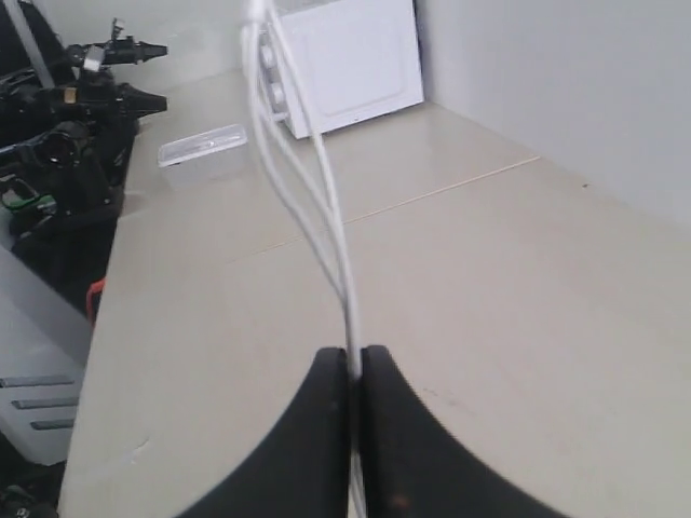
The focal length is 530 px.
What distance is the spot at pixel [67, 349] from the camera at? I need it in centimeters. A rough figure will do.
About 138 cm.
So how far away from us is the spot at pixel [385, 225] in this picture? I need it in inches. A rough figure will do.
About 31 in.
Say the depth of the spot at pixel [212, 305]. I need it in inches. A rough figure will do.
About 28 in.
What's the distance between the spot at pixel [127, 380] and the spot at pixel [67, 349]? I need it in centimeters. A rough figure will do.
About 90 cm.
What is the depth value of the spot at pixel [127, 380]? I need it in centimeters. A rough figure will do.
About 62 cm.
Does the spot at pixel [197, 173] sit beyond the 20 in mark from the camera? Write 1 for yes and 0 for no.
1
